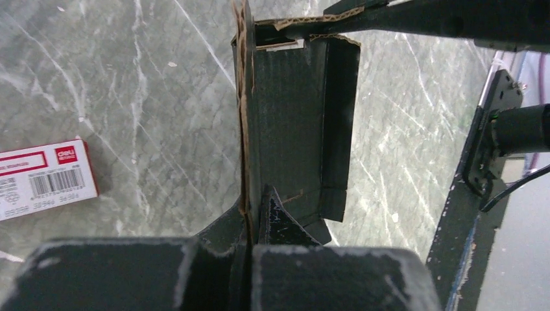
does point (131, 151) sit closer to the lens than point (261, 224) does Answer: no
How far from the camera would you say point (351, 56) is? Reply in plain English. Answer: The camera is separated from point (351, 56) by 8.2 in.
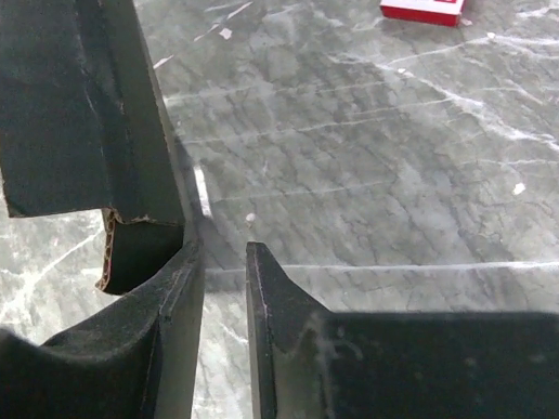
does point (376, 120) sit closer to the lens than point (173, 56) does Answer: yes
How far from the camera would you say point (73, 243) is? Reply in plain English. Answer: The camera is separated from point (73, 243) by 11.8 in.
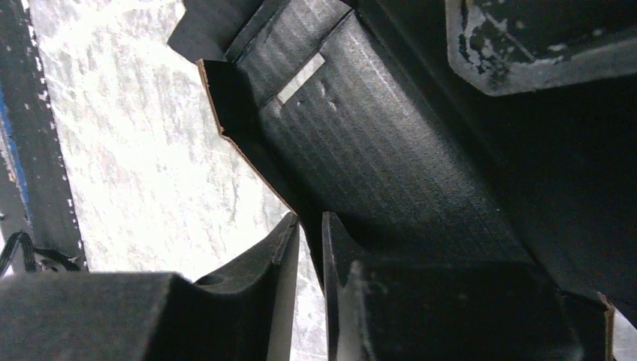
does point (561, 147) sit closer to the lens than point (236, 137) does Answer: yes
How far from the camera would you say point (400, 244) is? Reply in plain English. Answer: The camera is separated from point (400, 244) by 5.8 in.
